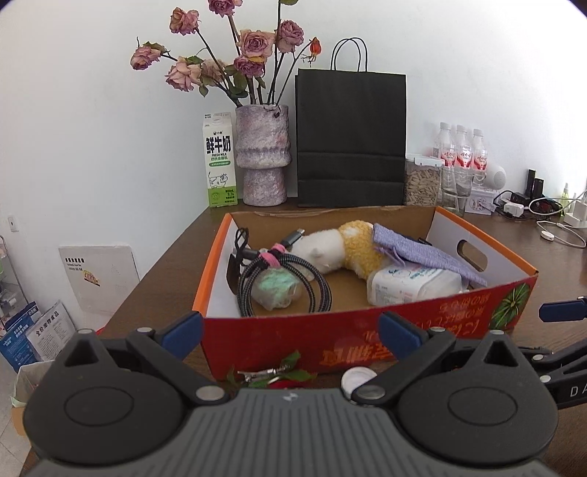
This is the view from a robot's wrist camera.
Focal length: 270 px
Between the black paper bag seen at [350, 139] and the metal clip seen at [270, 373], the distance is 21.4 inches.
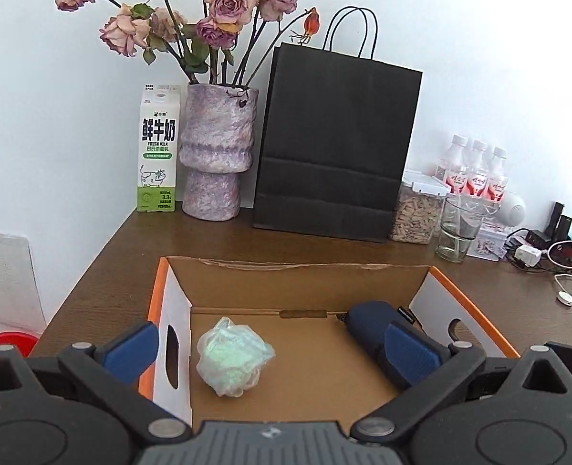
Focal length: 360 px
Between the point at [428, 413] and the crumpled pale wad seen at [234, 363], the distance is 9.1 inches.
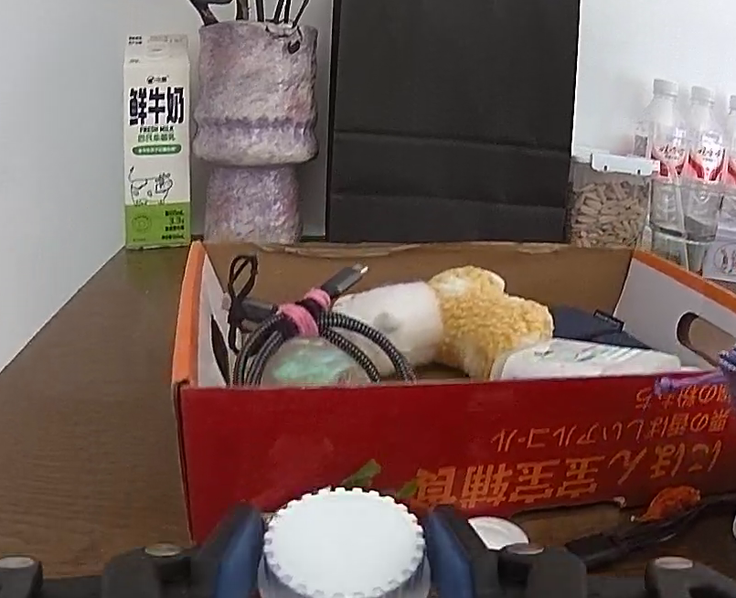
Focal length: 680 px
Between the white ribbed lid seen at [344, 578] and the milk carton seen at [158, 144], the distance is 25.1 inches.
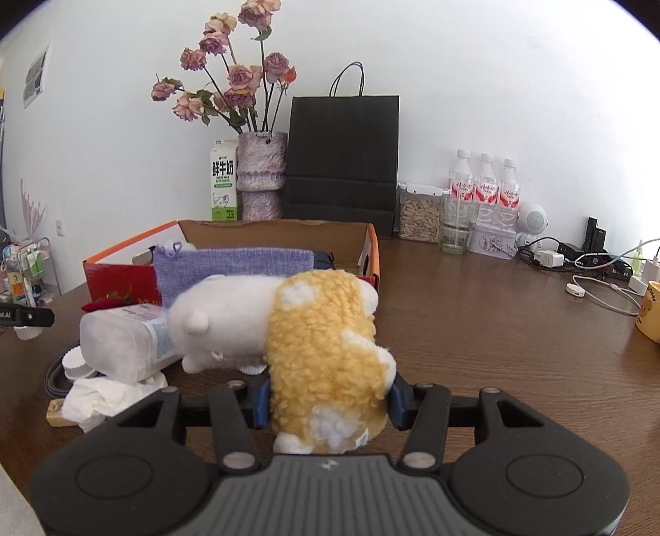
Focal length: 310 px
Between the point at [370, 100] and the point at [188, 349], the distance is 25.2 inches.
